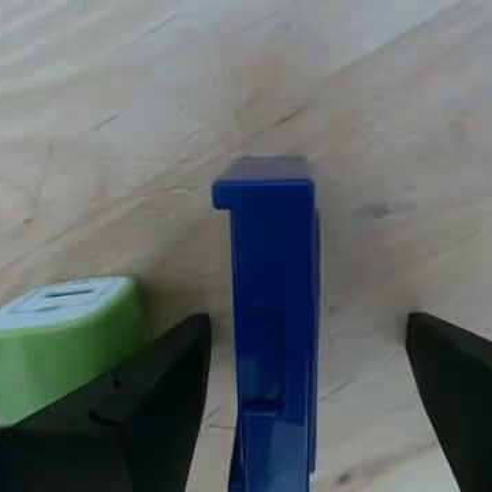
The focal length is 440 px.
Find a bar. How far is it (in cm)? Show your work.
Position in the image: (271, 315)
Edges: (234, 326), (317, 322)
Apparent span = √((317 - 234)² + (326 - 322)²) = 83 px
Physical span ≈ 1.5 cm
Depth = focal length × physical span / apparent span = 440 × 1.5 / 83 = 8.0 cm
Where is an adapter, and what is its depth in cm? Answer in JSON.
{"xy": [60, 340], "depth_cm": 8.1}
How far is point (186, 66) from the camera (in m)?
0.101
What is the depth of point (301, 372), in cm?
8.3
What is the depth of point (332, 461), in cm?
13.6
